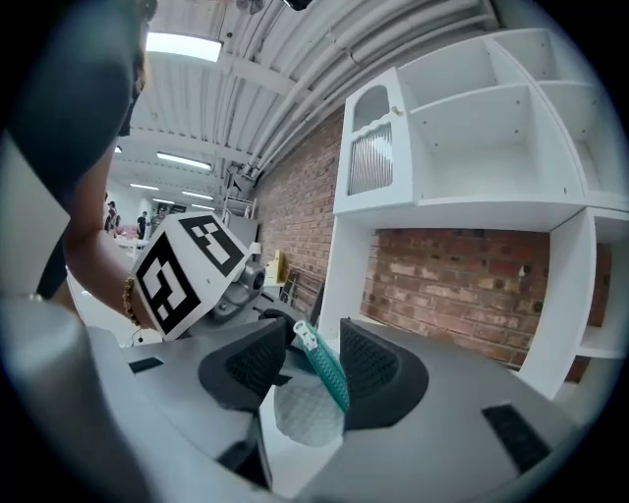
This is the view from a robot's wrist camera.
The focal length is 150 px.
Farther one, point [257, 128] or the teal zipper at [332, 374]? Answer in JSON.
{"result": "point [257, 128]"}
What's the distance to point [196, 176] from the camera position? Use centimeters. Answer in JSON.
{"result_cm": 312.5}
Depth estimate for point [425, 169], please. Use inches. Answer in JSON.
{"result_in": 14.4}
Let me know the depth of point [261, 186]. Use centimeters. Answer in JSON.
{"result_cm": 301.0}
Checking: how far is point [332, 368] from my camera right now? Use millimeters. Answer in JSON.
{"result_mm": 114}
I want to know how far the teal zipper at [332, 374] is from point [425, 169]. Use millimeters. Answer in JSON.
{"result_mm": 550}
